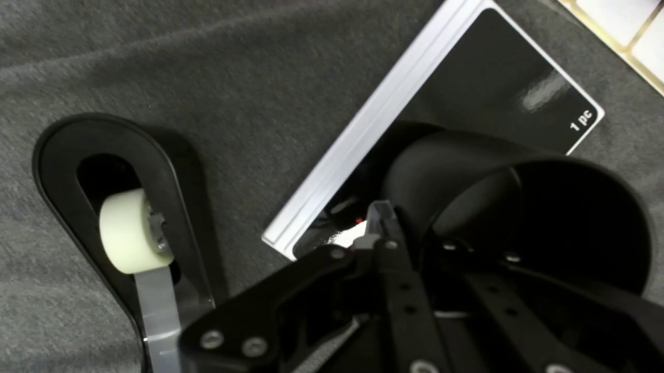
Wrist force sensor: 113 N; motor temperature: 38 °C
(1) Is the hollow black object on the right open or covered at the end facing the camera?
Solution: The end facing the camera is open.
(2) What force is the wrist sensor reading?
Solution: 113 N
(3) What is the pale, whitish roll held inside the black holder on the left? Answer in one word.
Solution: Tape
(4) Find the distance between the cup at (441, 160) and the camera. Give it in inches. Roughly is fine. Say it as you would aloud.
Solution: seven inches
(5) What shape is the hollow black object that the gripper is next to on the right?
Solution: It is round and cylindrical, like a cup.
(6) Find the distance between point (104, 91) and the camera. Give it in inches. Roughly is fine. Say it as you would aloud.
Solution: nine inches
